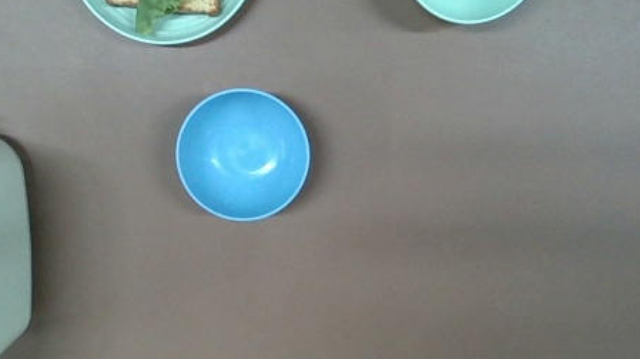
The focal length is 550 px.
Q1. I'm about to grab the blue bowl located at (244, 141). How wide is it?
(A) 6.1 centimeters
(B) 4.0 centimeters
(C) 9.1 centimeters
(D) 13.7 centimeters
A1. (D)

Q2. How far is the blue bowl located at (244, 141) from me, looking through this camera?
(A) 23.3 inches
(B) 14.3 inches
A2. (A)

